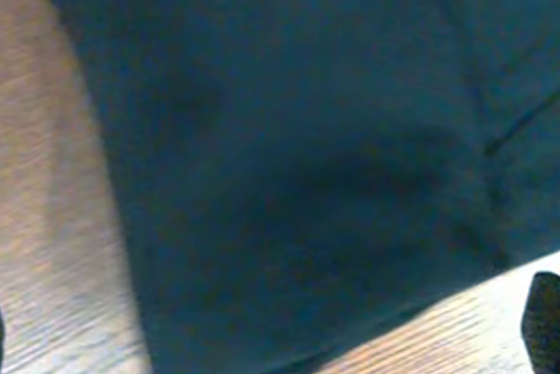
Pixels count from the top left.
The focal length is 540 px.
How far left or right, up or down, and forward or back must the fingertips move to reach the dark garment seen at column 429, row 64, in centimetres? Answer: Right by 5.2 centimeters, up by 1.1 centimeters, forward by 9.0 centimeters
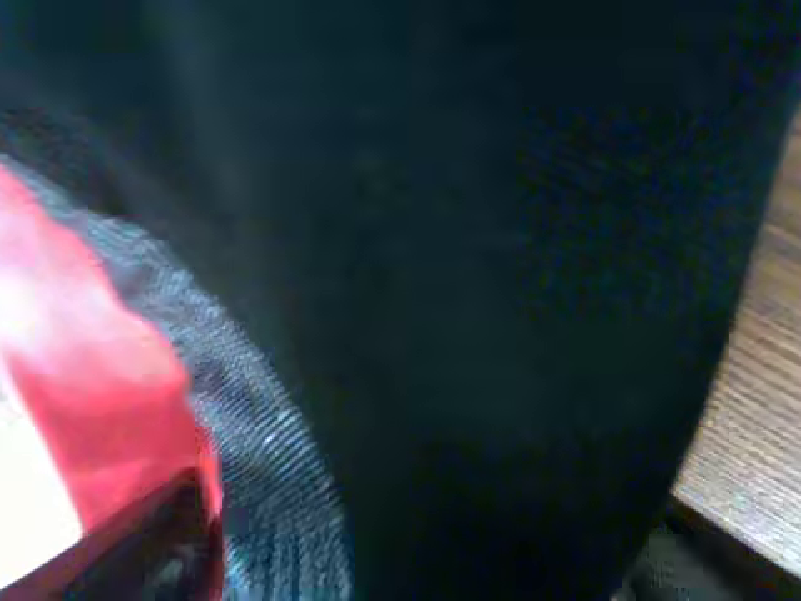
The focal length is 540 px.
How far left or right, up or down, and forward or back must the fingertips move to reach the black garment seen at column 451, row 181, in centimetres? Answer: Right by 0.8 centimeters, up by 4.8 centimeters, forward by 2.8 centimeters
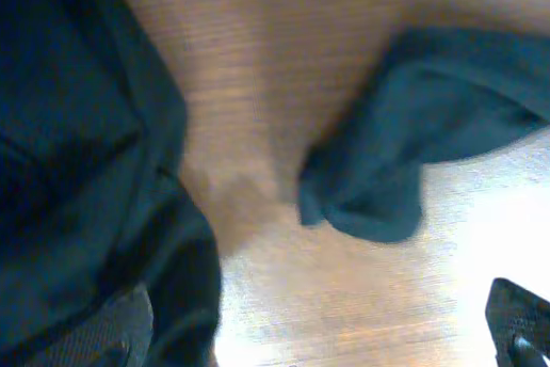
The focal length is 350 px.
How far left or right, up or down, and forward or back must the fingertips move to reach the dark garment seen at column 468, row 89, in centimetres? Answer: Right by 7.6 centimeters, up by 3.4 centimeters, forward by 10.8 centimeters
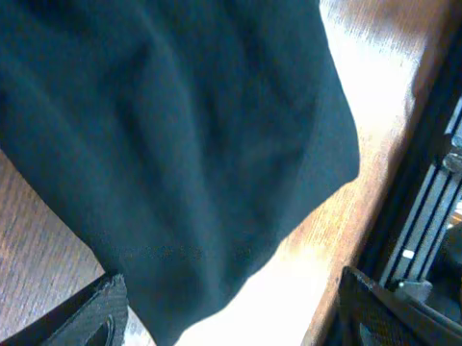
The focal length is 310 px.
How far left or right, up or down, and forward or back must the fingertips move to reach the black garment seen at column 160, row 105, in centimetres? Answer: Left by 2.5 centimeters, up by 4.6 centimeters, forward by 3.8 centimeters
